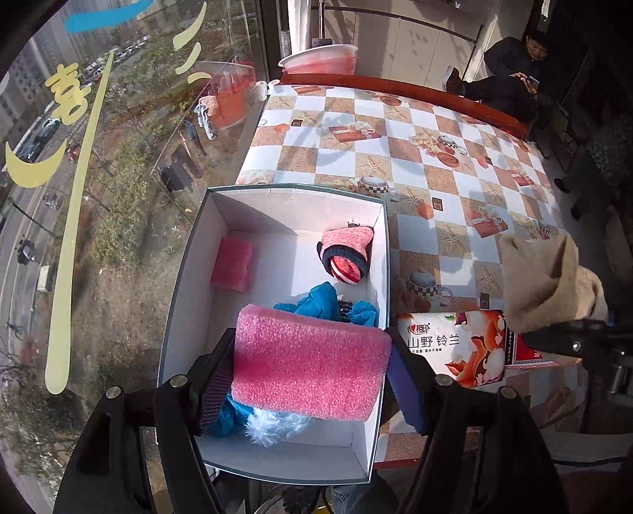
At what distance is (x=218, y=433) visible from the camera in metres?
0.216

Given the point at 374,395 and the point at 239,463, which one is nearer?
the point at 374,395

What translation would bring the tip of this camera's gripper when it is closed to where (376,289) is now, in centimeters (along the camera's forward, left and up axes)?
(12.5, -7.1, 1.4)

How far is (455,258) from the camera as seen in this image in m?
0.325

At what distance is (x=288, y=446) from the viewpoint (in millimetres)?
231

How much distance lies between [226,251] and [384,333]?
254mm

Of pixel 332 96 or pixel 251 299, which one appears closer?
pixel 251 299

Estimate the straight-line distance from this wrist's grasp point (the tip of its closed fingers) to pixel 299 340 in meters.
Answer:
0.034

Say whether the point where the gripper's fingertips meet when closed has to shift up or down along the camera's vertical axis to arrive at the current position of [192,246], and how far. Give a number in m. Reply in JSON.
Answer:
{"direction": "up", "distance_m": 0.059}

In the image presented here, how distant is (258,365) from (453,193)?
42.8 centimetres

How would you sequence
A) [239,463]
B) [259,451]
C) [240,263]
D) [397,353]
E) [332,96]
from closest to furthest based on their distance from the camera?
1. [397,353]
2. [239,463]
3. [259,451]
4. [240,263]
5. [332,96]

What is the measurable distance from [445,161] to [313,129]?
0.885 ft

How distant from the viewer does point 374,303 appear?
0.850ft

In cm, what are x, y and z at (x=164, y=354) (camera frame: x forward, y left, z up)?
(18.4, 13.4, -7.8)

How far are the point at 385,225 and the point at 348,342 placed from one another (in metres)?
0.172

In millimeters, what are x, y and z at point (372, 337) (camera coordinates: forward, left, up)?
(100, -27, -29)

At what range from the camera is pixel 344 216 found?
28.7 centimetres

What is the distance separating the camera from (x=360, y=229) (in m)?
0.290

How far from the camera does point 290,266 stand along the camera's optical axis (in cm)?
32.0

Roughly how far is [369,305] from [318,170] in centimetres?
25.3

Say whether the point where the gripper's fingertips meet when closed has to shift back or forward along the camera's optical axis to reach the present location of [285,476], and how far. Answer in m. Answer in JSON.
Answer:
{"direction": "forward", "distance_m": 0.024}

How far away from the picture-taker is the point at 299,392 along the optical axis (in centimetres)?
9.7

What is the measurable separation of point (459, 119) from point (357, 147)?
329 millimetres

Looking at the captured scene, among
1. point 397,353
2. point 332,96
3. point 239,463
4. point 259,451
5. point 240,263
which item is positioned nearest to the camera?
point 397,353

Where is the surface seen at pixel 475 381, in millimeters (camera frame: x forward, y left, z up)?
(206, -185, -125)

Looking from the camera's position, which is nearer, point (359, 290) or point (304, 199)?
point (304, 199)

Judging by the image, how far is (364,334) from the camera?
10.0 centimetres
